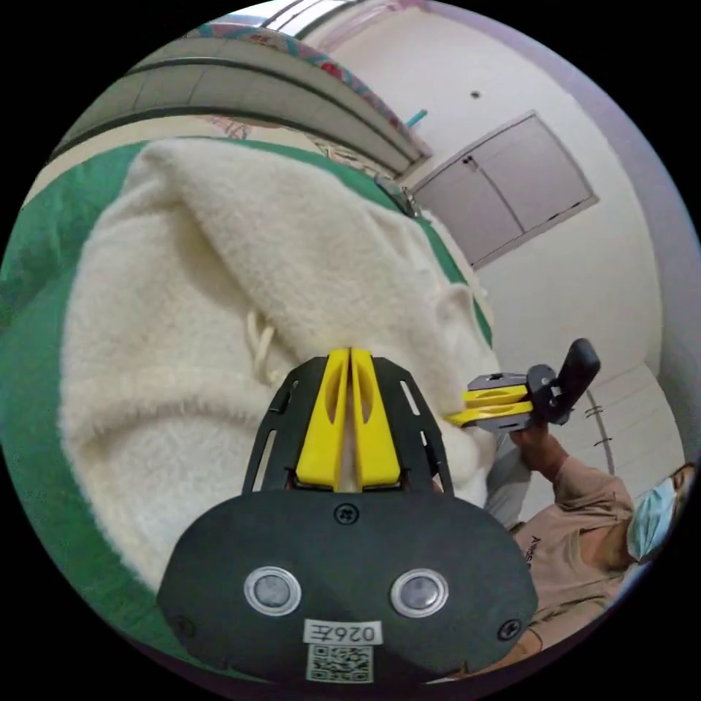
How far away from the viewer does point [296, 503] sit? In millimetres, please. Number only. 48
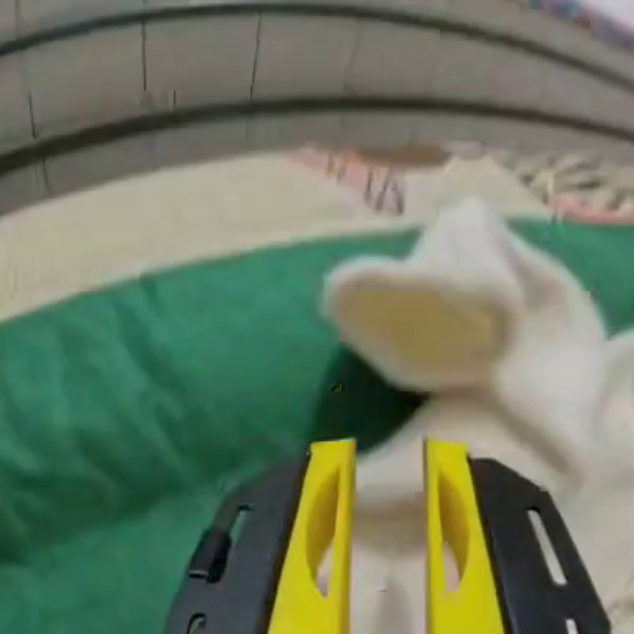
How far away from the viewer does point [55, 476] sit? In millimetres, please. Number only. 252
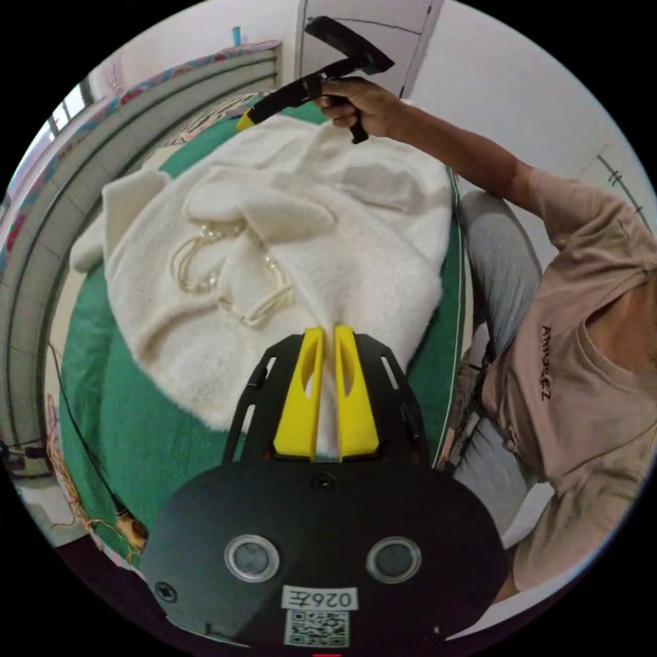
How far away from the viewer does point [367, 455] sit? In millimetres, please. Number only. 61
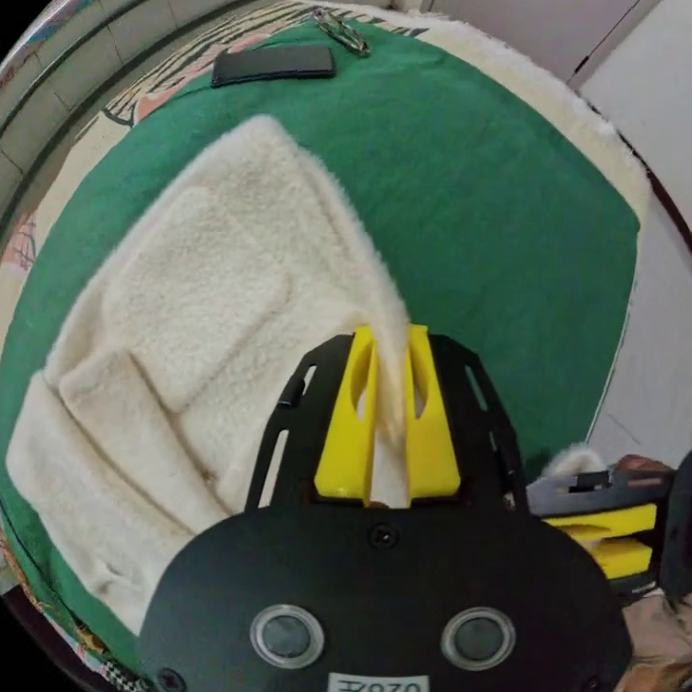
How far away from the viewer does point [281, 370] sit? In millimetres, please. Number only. 190
